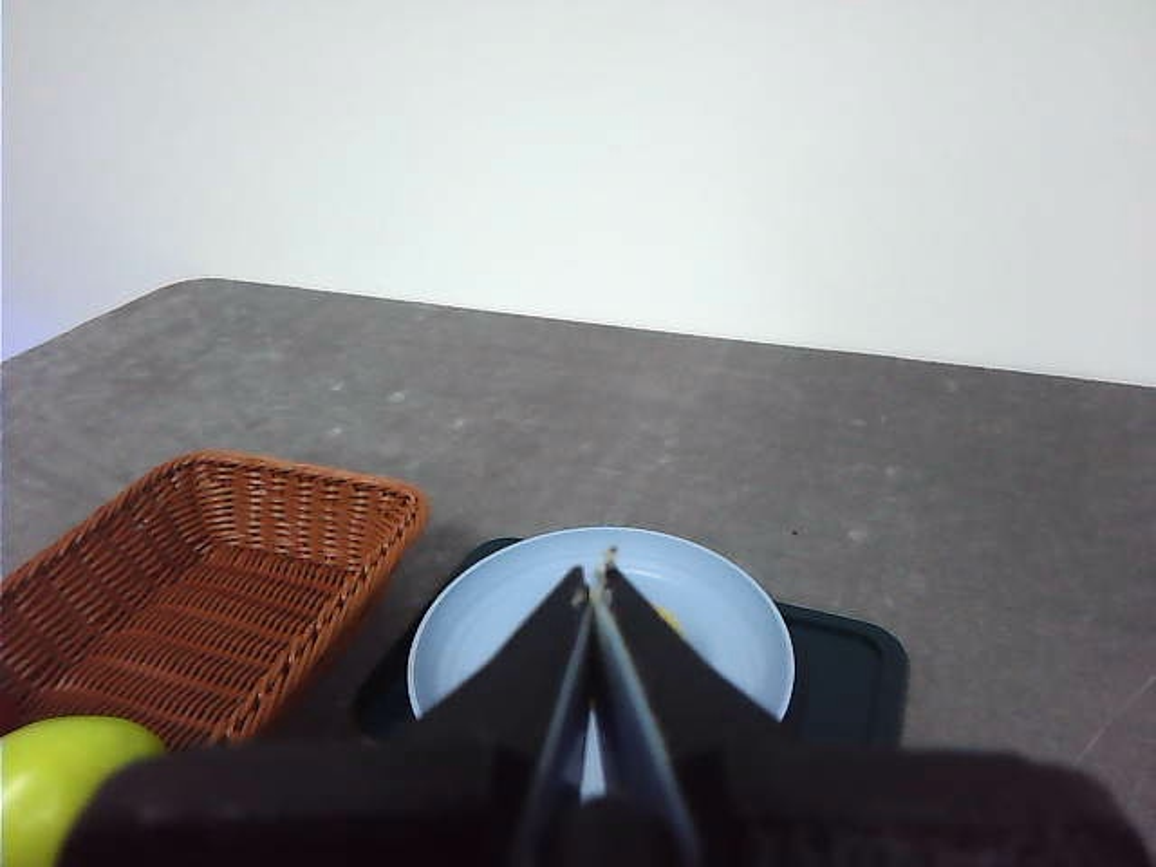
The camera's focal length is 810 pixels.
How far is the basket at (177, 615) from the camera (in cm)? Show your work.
True size ≈ 18.8 cm
Edge pixels: (16, 570), (355, 623)
Apparent size = √((355 - 16)² + (623 - 570)²) = 343 px
Distance from the camera = focal length · true size / apparent size = 810 · 18.8 / 343 = 44.4 cm
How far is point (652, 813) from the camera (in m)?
0.083
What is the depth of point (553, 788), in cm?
8.8
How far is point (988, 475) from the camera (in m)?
0.589
